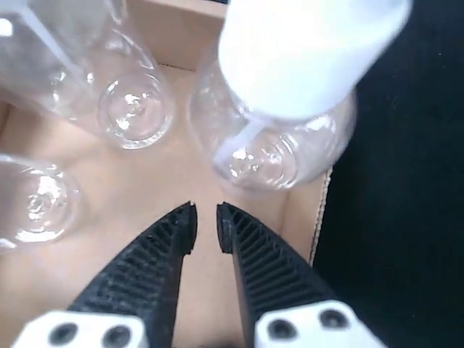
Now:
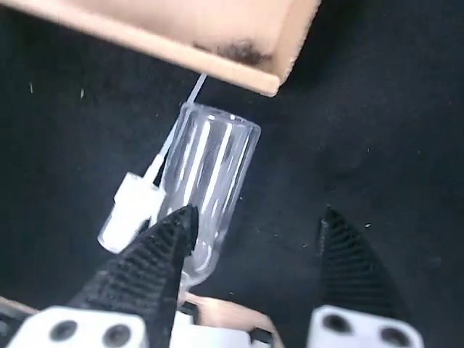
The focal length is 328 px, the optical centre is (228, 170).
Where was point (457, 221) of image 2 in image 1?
out of view
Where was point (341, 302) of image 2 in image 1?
on the gripper
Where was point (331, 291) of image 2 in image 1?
on the gripper
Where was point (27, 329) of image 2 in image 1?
on the gripper
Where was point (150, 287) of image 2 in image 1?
on the gripper
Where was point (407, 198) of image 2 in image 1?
out of view
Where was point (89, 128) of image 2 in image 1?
out of view
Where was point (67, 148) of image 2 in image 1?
out of view
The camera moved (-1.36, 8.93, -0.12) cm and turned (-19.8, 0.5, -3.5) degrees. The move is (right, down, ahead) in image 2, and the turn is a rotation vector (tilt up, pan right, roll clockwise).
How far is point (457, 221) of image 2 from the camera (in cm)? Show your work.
Match in image 1: out of view, so can't triangulate
Estimated depth ~ 20.2 cm
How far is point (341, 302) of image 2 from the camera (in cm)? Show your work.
Match in image 1: it moves with the camera, so can't triangulate
Estimated depth ~ 8.5 cm
